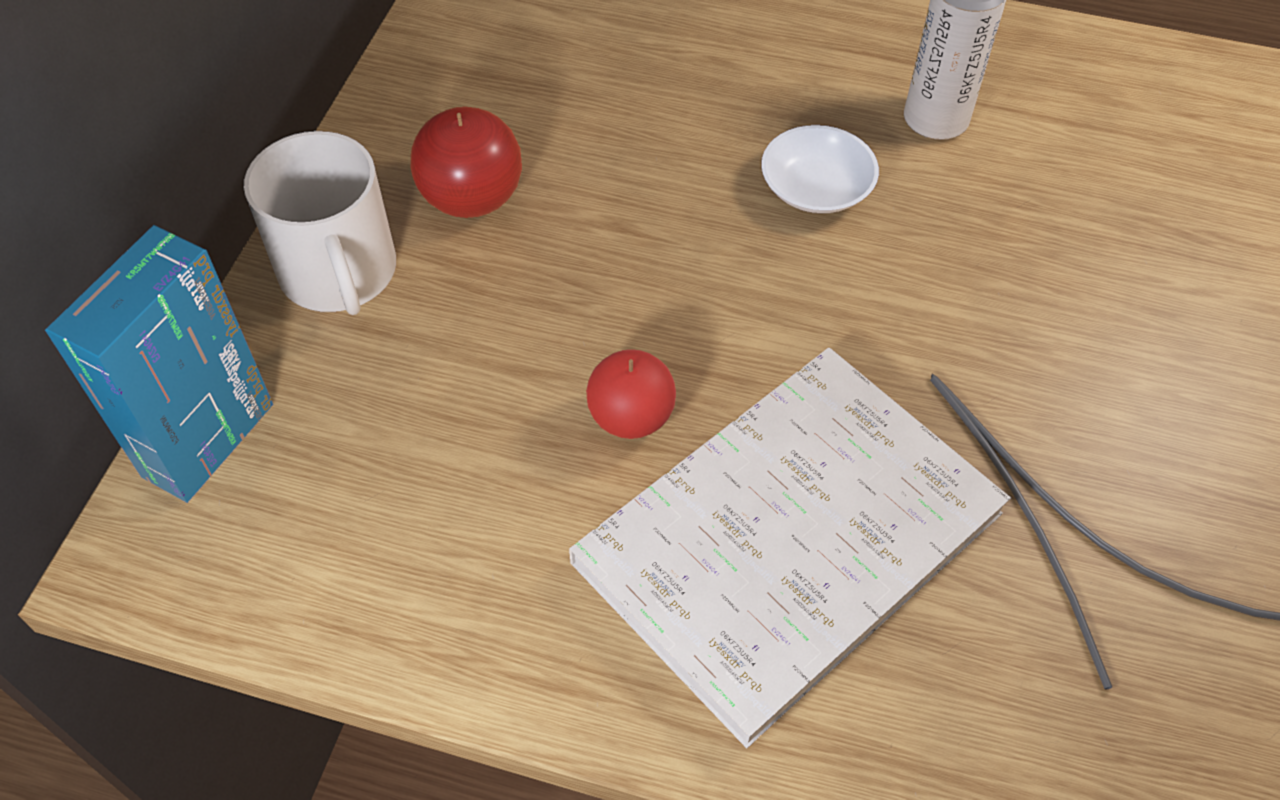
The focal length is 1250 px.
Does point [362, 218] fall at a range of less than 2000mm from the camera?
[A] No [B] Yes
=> B
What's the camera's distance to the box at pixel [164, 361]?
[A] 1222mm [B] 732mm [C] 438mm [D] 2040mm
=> B
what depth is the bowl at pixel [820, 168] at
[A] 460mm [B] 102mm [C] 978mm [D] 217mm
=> C
